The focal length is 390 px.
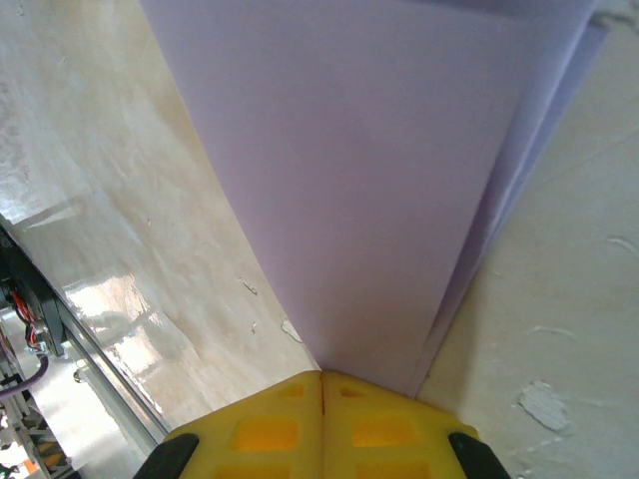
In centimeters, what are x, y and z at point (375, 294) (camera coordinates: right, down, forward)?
(1.0, 0.9, 7.3)

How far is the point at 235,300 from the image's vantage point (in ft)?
0.360

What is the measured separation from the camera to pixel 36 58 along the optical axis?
0.149m

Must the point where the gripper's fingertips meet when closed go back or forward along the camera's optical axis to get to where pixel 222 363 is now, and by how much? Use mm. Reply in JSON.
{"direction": "forward", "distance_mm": 36}

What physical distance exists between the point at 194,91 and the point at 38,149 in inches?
5.74

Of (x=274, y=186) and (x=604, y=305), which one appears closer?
(x=604, y=305)

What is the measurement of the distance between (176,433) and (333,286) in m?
0.038

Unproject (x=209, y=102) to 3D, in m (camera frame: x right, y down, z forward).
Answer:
(-0.025, -0.031, 0.087)

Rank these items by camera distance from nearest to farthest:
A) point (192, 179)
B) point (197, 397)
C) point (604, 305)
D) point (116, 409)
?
point (604, 305)
point (192, 179)
point (197, 397)
point (116, 409)

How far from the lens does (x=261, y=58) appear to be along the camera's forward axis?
0.072 meters

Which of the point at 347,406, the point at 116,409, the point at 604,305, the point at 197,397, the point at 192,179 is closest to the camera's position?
the point at 604,305

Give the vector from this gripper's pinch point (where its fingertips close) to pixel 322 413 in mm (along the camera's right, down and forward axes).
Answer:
(0, -5, -23)

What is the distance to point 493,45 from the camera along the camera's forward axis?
1.83 inches

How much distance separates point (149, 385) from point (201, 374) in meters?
0.071

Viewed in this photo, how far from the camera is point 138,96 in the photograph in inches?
4.21

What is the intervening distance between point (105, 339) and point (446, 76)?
0.239 m

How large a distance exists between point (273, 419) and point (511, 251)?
1.95 inches

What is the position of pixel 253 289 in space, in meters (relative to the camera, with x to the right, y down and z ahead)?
(-0.017, 0.012, 0.101)

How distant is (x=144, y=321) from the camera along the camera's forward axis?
169 mm

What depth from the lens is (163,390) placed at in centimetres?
18.5

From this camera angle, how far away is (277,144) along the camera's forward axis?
76 millimetres

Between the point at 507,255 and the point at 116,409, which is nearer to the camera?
the point at 507,255

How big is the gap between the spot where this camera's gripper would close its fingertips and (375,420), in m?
0.025

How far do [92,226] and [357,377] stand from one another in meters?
0.144

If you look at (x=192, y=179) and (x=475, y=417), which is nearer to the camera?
(x=475, y=417)

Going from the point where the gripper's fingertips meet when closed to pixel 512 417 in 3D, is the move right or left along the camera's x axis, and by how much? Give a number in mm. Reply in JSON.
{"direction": "right", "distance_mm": 30}

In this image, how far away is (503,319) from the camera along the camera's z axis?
5.8 centimetres
